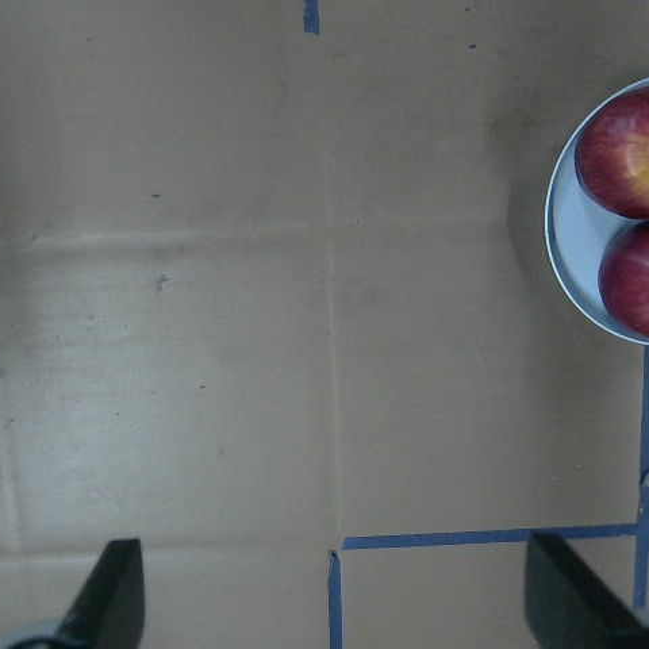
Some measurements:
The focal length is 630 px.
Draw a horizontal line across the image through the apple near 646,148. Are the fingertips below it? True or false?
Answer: True.
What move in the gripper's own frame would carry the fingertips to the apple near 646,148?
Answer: In the end effector's frame, the offset from the fingertips to the apple near 646,148 is 19.8 cm to the right, 14.0 cm up and 22.3 cm forward.
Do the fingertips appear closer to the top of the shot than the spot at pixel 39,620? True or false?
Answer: True.
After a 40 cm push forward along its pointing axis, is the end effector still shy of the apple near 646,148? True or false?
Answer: False
